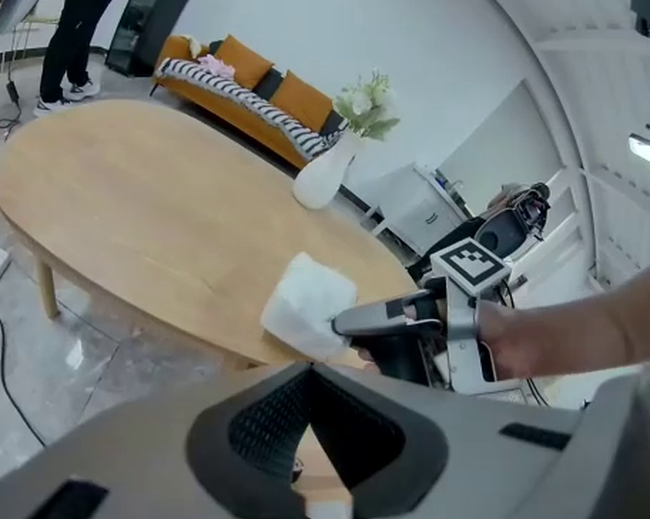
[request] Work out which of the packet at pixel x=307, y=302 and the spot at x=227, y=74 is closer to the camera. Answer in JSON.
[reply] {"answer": "packet at pixel x=307, y=302"}
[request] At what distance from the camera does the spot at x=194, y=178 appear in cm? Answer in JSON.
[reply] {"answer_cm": 31.9}
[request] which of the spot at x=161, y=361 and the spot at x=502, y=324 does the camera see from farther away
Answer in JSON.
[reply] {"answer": "spot at x=161, y=361"}
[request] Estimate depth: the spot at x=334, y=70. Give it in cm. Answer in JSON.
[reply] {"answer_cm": 161.3}
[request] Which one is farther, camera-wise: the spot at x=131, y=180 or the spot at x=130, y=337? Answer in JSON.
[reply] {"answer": "spot at x=130, y=337"}
